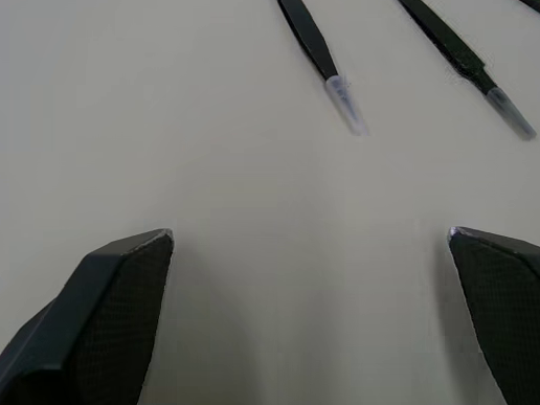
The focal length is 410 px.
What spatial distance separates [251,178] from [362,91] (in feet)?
0.172

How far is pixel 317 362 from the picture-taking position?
3.51 inches

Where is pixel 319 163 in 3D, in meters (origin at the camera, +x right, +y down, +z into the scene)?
(0.015, -0.012, 0.123)

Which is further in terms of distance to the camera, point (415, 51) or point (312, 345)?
point (415, 51)

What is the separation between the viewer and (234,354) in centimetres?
9.1

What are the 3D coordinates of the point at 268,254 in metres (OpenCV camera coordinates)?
(0.000, 0.013, 0.103)

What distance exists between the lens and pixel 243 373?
8.9 centimetres

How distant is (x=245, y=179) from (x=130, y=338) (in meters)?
0.051

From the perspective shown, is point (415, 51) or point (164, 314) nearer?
point (164, 314)

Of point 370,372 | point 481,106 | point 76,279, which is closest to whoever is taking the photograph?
point 76,279

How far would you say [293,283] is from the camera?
0.099 metres

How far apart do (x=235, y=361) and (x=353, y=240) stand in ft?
0.137

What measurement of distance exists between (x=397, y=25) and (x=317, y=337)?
12.9 cm

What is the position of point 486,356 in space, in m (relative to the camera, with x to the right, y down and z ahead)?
(0.042, 0.030, 0.079)

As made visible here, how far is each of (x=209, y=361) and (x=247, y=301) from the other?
1.6 centimetres

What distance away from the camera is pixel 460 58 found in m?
0.148

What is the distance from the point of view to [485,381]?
0.087 meters

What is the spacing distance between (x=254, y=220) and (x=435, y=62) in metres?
0.097

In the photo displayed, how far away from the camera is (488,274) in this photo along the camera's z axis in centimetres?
8.1

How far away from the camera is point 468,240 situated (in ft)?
0.288

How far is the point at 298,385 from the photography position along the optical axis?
88mm

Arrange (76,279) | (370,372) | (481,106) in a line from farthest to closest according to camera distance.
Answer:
1. (481,106)
2. (370,372)
3. (76,279)
